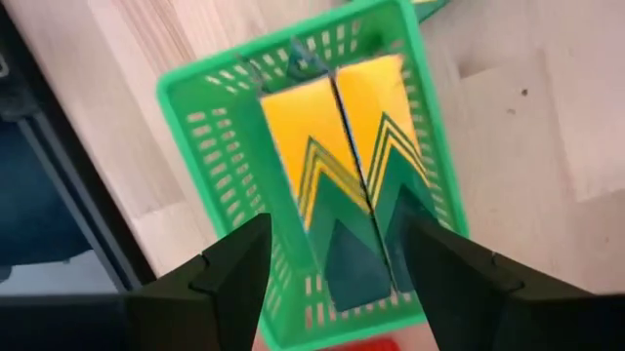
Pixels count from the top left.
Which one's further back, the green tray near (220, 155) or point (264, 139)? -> point (264, 139)
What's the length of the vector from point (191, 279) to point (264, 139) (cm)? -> 13.5 cm
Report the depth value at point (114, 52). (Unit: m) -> 0.188 m
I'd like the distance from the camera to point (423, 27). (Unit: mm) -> 178 mm
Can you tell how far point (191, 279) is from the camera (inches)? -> 2.4 in
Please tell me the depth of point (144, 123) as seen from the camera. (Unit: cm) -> 19.8 cm
